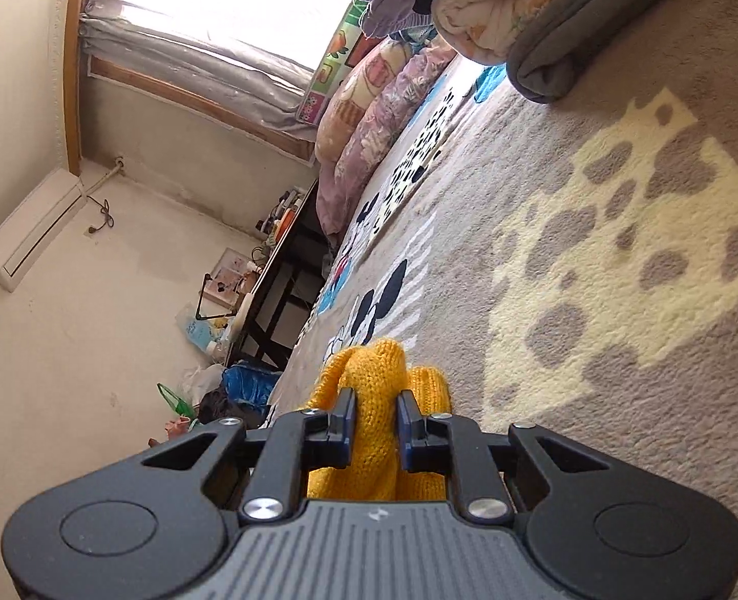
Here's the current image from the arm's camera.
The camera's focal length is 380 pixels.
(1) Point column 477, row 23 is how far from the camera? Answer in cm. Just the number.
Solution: 20
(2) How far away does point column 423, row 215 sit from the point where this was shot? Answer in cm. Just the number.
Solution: 39
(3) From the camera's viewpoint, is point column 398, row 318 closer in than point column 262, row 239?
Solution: Yes
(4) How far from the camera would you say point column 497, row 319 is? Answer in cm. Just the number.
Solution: 18
